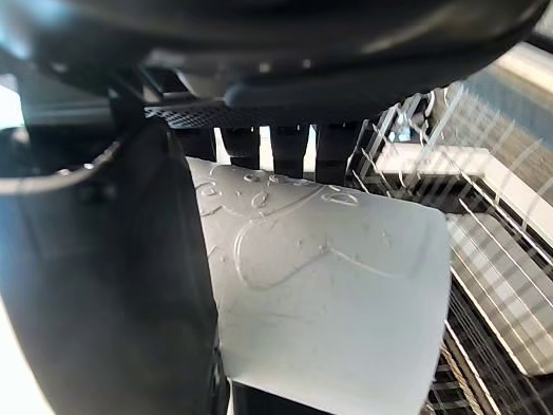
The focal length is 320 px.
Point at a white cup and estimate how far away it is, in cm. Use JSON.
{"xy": [332, 295], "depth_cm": 7.7}
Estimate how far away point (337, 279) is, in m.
0.079
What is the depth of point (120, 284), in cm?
4.8
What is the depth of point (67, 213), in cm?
4.2
